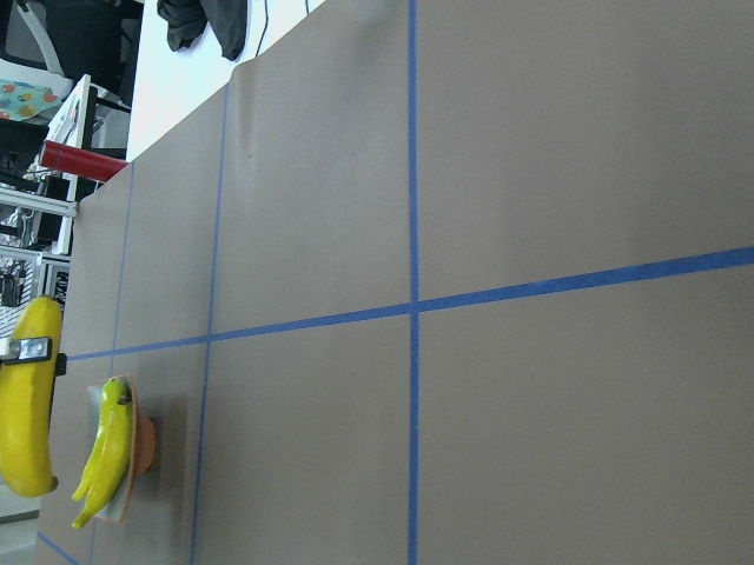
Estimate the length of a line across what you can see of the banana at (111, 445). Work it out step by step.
Physical size ≈ 17.5 cm
Opposite edges: (96, 513), (125, 384)
Size in the image = √((125 - 96)² + (513 - 384)²) = 132 px
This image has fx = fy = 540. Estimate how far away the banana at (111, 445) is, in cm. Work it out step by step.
Depth = focal length · physical size / size in the image = 540 · 17.5 / 132 = 71.6 cm
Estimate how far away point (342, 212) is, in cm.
61.5
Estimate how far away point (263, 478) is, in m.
0.668
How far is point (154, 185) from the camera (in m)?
1.037
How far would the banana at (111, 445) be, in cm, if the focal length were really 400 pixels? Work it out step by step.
Depth = focal length · physical size / size in the image = 400 · 17.5 / 132 = 53.0 cm
